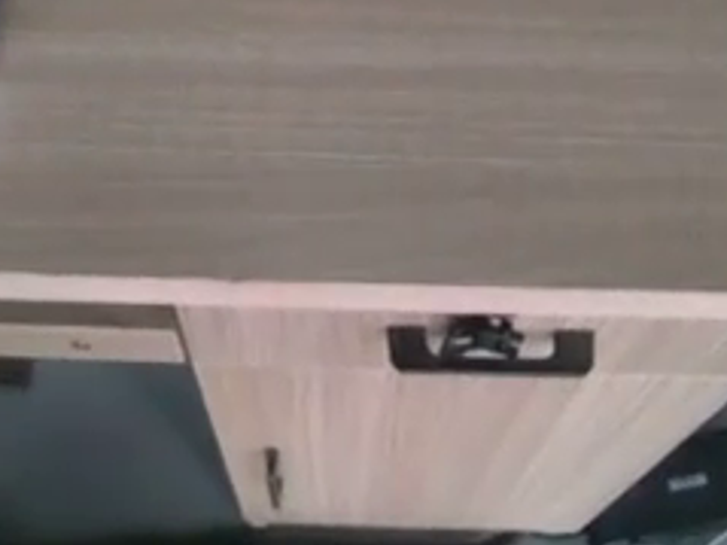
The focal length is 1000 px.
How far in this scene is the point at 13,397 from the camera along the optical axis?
111.1cm

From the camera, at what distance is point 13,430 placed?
109.4 cm

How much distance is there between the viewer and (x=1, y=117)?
455 mm

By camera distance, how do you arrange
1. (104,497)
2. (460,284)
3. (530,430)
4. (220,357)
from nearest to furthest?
(460,284), (220,357), (530,430), (104,497)

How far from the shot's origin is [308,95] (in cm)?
47.0

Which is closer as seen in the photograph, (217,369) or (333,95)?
(333,95)

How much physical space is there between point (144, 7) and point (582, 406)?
0.369 metres

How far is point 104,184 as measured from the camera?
1.453 feet

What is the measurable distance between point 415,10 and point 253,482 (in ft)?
1.547

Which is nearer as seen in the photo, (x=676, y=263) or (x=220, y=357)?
(x=676, y=263)

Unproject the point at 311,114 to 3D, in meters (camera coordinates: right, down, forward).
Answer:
(-0.024, -0.076, 0.466)

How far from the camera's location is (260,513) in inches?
37.34

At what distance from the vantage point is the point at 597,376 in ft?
1.952

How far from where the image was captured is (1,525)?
3.445 feet

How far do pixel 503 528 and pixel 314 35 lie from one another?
634 millimetres

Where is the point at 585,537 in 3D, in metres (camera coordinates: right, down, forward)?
(0.239, 0.284, 1.129)

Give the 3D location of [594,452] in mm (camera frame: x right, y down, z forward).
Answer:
(167, 128, 751)

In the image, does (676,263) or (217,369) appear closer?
(676,263)

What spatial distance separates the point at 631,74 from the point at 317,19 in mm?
156

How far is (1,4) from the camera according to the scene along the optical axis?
1.588 ft

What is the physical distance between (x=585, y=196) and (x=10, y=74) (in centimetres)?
27.9

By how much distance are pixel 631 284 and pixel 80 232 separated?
242 mm

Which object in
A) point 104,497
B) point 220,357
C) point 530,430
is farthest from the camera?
point 104,497
